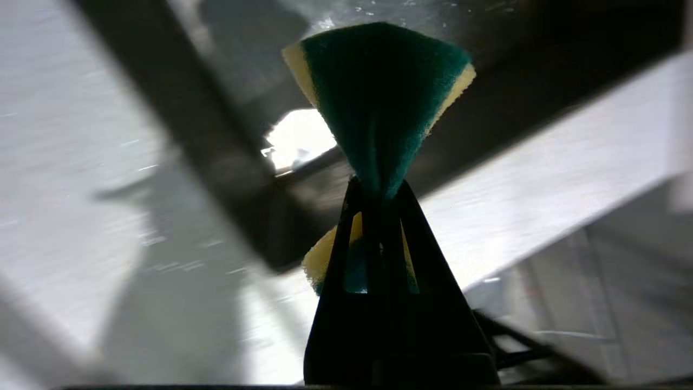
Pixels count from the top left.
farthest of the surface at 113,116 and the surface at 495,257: the surface at 495,257
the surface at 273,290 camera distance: 10.9 inches
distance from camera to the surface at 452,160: 12.0 inches
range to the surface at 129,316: 10.4 inches
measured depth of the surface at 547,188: 11.6 inches
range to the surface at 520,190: 11.4 inches
